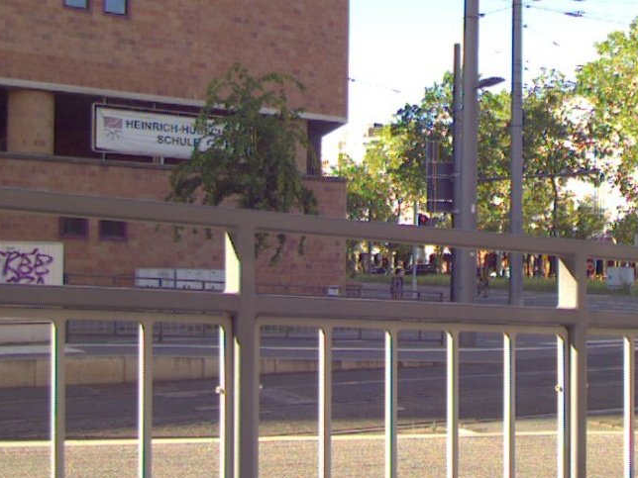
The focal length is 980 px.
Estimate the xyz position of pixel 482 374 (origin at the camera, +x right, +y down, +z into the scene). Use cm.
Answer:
(202, 160, 1186)

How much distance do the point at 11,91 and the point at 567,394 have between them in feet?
76.4

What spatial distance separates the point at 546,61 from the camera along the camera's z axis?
201ft

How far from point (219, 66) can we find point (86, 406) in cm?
2413

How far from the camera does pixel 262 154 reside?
2650 centimetres

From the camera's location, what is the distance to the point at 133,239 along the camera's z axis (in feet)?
101

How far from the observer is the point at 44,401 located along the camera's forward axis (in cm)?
934

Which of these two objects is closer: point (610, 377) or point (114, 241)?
point (610, 377)

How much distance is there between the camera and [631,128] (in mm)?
73205

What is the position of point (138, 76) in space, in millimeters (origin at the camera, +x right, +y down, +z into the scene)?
(-5584, -4868, 30936)

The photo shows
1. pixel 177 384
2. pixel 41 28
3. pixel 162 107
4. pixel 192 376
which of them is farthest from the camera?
pixel 162 107

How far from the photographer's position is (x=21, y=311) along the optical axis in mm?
13743

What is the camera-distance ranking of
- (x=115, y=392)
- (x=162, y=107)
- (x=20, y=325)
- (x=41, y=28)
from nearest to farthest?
1. (x=115, y=392)
2. (x=20, y=325)
3. (x=41, y=28)
4. (x=162, y=107)

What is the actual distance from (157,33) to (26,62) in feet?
13.8

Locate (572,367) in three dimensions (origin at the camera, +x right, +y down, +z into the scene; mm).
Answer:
(3292, 1606, 12427)

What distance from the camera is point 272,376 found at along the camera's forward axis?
1168 centimetres

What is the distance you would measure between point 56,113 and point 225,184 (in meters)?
12.1

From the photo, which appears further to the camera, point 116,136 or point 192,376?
point 116,136

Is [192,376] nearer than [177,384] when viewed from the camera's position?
No

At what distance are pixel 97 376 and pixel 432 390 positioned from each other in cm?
390

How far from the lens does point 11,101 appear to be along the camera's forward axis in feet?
96.7

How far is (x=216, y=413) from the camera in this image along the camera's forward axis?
8.81 meters

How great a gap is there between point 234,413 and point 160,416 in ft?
2.16
